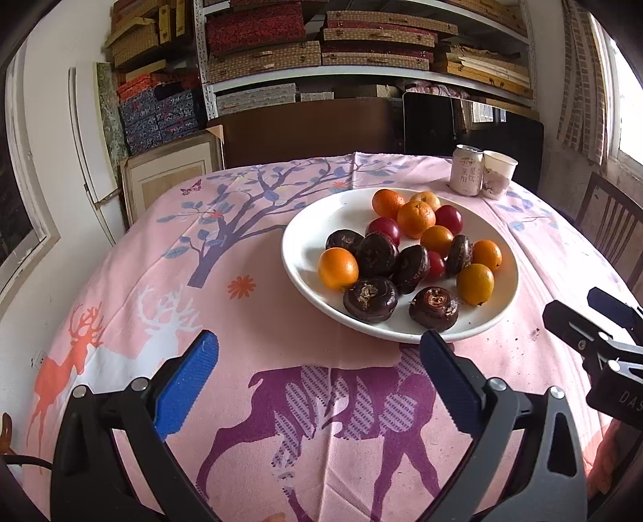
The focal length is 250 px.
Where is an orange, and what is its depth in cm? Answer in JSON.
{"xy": [338, 270], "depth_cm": 20.8}
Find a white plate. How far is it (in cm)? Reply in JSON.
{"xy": [349, 209], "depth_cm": 32.8}
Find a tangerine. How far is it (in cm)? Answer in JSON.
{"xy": [487, 254], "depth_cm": 20.8}
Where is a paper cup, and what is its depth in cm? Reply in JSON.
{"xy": [498, 166], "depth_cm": 33.5}
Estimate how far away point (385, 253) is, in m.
0.210
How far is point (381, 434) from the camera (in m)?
0.132
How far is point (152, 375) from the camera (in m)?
0.167
